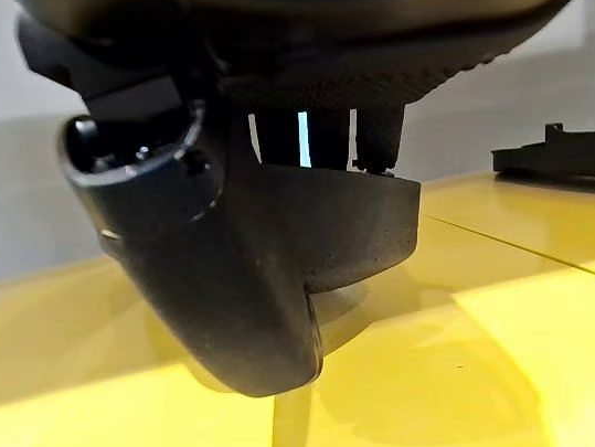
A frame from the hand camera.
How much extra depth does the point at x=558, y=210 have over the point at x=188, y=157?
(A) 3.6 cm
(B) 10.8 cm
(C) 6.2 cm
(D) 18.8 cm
(D)
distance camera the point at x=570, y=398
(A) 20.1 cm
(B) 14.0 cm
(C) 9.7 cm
(C)
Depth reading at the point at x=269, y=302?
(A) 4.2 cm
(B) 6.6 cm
(B)
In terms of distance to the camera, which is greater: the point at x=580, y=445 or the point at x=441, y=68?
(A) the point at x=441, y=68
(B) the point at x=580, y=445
(B)
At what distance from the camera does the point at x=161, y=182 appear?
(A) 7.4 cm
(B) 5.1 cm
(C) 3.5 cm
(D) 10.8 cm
(B)
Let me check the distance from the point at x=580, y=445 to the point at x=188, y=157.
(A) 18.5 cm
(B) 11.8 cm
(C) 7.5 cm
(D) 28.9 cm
(B)
